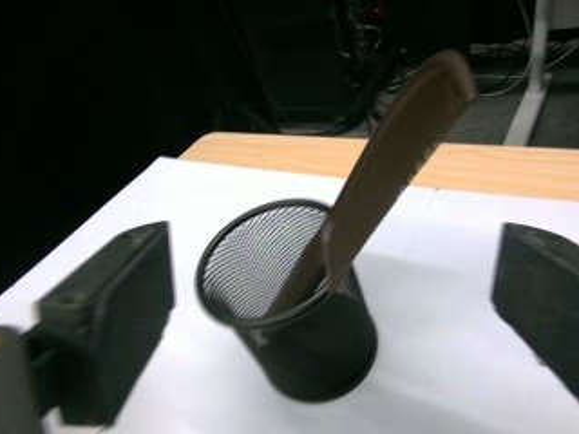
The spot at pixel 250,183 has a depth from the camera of 0.45 metres.
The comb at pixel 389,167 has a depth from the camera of 0.15 metres.
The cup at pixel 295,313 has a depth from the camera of 0.18 metres.
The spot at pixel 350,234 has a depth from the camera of 0.17 metres.
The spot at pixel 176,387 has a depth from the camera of 0.29 metres.
